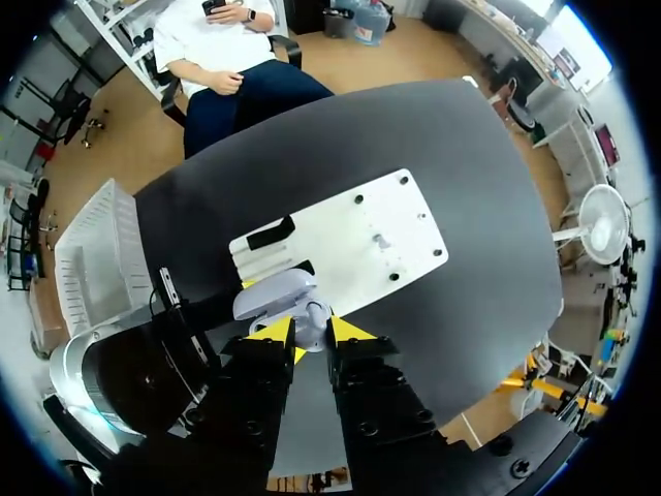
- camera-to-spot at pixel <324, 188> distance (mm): 318
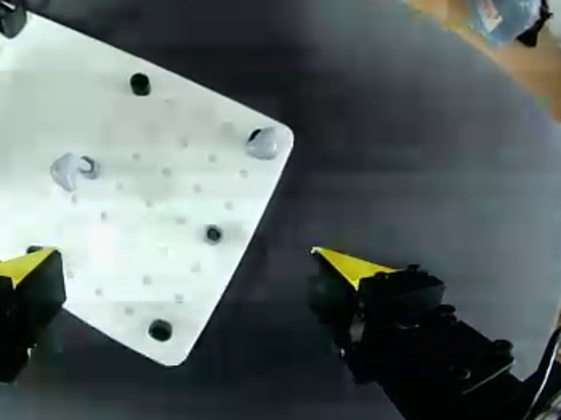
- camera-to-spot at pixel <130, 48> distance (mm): 195
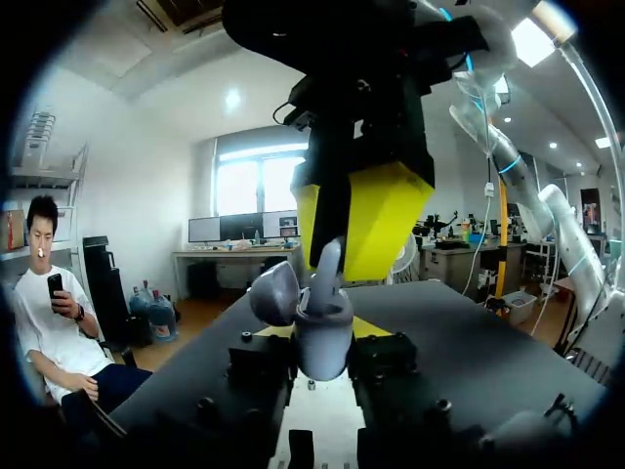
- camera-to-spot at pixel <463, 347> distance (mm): 258
